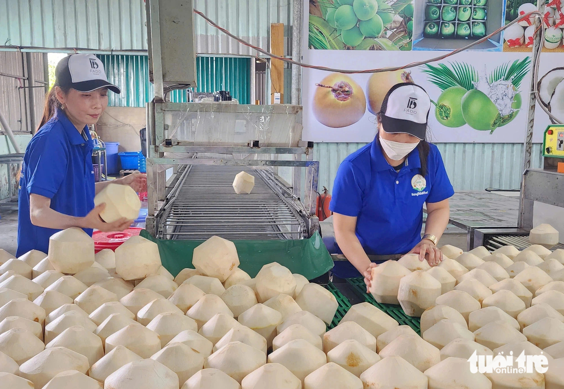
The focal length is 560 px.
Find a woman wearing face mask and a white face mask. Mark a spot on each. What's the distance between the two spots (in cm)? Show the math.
Woman wearing face mask: pixel (393, 187), depth ≈ 210.0 cm
White face mask: pixel (397, 148), depth ≈ 198.8 cm
Gap in the image plane ≈ 13.7 cm
Depth gap = 210.0 − 198.8 = 11.2 cm
Total distance = √(gap in the image plane² + depth gap²) = √(13.7² + 11.2²) = 17.7 cm
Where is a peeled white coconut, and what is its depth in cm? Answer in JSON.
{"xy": [412, 351], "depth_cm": 124.2}
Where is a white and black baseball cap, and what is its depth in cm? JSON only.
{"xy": [83, 73], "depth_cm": 198.8}
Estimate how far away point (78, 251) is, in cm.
158.9
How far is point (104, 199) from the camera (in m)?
1.65
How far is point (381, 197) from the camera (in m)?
2.09
